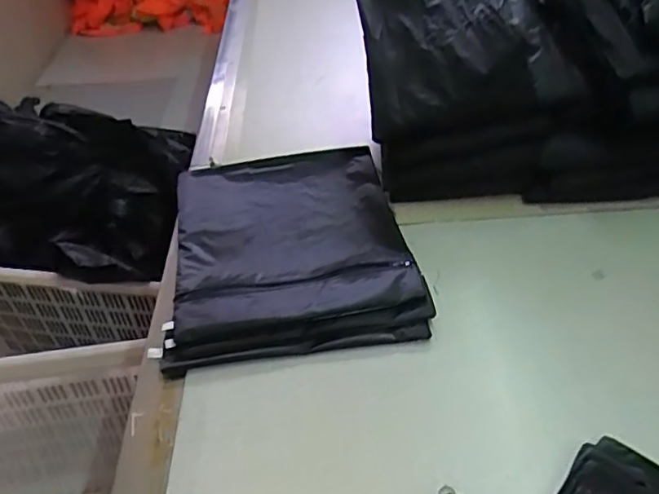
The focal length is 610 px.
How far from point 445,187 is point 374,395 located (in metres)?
0.321

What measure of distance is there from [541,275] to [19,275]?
111.7 centimetres

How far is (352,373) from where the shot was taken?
1.977 ft

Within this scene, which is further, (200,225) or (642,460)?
(200,225)

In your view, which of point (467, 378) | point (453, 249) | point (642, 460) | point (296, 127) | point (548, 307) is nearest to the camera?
point (642, 460)

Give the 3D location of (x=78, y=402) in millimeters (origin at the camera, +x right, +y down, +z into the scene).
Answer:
(-510, 316, 1232)

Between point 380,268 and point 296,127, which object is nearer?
point 380,268

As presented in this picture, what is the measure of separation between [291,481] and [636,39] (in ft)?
2.088

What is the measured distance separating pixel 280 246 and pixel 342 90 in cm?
44.9

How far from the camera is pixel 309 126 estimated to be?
3.419 feet

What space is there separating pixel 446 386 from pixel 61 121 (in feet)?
4.408

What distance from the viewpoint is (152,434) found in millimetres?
555

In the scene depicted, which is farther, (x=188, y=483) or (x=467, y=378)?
(x=467, y=378)

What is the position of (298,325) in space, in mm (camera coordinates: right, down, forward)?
(-32, 82, 633)

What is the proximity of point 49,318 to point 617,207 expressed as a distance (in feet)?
4.138

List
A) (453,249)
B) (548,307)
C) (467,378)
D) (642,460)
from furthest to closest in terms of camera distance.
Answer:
(453,249) → (548,307) → (467,378) → (642,460)

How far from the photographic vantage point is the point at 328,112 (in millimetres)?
1043

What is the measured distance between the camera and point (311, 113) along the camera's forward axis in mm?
1046

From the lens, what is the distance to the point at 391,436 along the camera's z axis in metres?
0.550

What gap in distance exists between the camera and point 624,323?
0.621 metres

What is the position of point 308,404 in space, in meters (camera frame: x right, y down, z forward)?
(-0.020, 0.151, 0.581)

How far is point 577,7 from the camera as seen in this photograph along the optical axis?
814 mm

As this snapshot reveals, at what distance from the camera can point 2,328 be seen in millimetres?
1523
